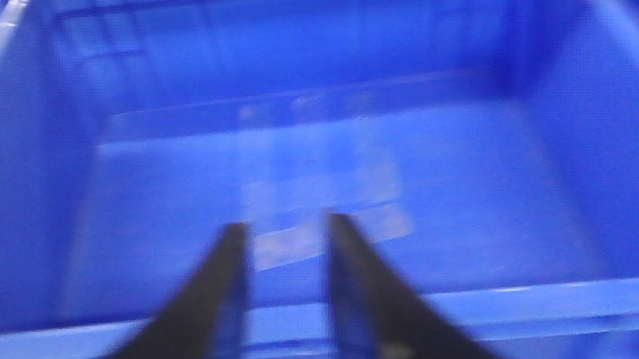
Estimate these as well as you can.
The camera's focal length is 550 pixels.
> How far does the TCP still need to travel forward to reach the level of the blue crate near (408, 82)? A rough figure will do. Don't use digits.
Four hundred three millimetres
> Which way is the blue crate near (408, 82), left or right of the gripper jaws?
Right
